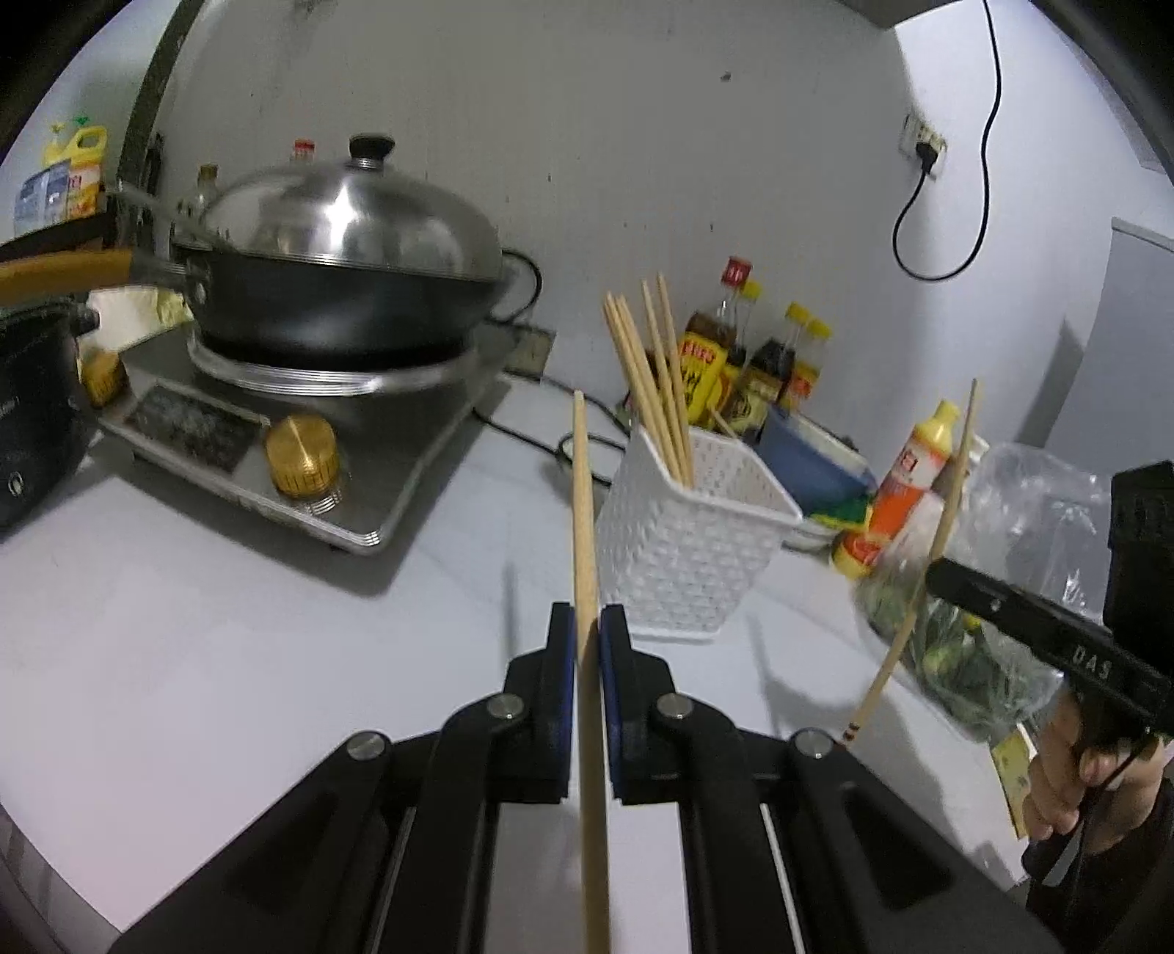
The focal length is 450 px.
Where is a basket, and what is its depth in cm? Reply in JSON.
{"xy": [679, 555], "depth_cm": 25.4}
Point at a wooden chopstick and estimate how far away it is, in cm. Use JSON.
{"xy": [593, 796], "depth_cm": 9.9}
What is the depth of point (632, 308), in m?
0.587
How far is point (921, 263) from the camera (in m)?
0.495
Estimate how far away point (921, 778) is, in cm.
23.9
